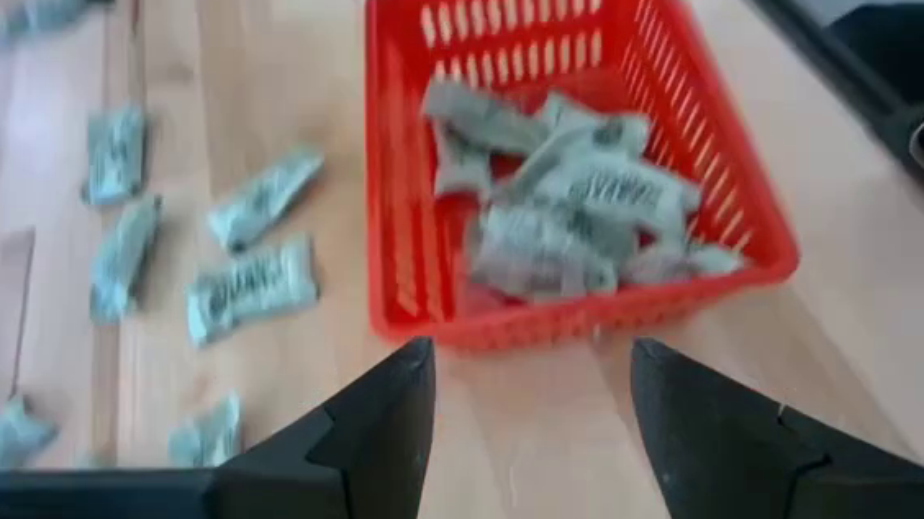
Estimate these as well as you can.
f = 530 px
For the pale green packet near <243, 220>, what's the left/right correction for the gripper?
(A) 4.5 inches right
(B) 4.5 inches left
B
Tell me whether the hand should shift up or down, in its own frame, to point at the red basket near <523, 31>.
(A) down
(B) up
B
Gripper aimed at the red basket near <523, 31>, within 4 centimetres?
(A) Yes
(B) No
B
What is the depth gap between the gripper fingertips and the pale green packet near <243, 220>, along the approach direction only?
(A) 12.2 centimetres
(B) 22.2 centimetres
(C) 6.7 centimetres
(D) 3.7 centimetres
A
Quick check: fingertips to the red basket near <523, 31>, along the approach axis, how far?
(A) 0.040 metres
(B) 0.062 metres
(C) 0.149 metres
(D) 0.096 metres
C
